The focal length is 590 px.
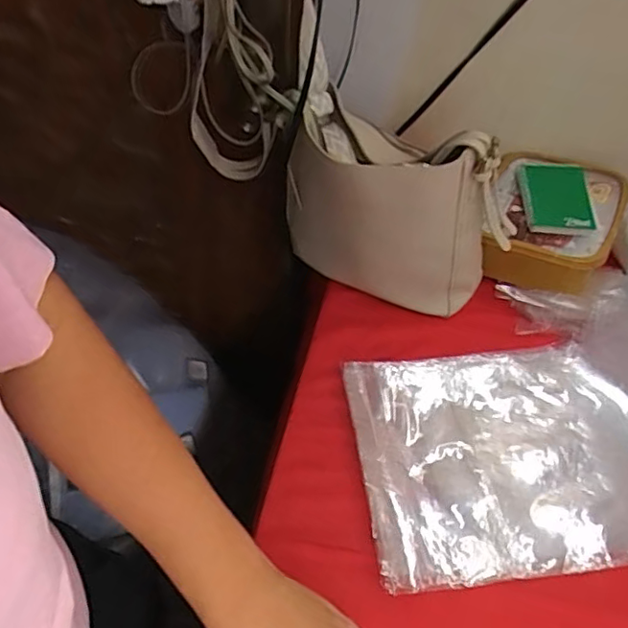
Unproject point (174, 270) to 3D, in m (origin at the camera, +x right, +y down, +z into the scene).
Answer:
(-0.238, -0.072, 1.028)

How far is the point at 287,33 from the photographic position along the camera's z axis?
0.656m

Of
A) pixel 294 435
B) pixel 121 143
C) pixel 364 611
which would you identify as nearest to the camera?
pixel 364 611

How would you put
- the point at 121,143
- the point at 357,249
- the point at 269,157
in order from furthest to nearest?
the point at 121,143 → the point at 269,157 → the point at 357,249

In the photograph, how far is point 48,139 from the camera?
0.860 meters

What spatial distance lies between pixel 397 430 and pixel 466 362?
124 mm

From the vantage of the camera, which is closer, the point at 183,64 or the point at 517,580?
the point at 517,580

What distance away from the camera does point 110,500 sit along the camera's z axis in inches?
15.54

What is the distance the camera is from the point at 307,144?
616 mm

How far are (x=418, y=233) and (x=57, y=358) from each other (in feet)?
1.193

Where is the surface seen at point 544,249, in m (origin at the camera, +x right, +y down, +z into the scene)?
(0.275, -0.076, 0.702)

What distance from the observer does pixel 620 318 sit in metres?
0.667

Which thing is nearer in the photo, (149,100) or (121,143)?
(149,100)

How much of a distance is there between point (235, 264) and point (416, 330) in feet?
1.231

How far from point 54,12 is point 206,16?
0.721 ft

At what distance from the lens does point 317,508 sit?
21.95 inches

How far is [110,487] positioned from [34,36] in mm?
602

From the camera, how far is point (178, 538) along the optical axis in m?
0.387

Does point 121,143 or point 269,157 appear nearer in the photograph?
point 269,157

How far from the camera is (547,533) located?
54.5cm

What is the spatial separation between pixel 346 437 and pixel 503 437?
16.7 cm

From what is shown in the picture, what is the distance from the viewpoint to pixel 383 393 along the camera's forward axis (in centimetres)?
62.7

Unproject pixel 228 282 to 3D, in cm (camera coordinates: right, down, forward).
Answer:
(-14.3, -5.2, 100.4)
